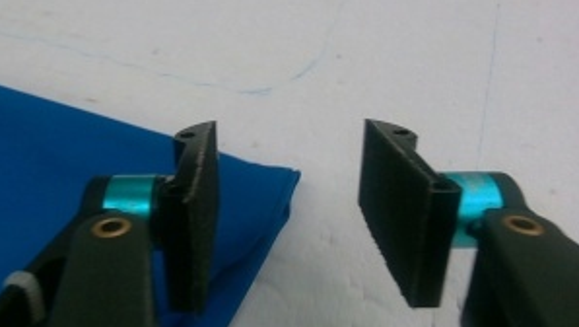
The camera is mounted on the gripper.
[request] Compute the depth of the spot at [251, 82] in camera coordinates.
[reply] about 7.3 inches
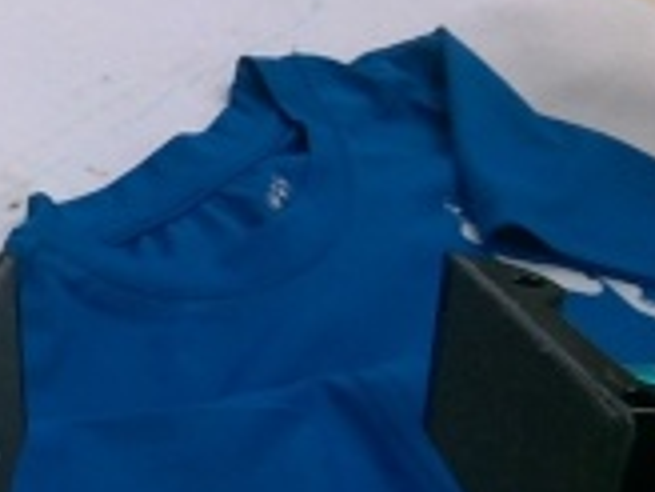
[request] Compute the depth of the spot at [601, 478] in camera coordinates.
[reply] about 3.2 inches
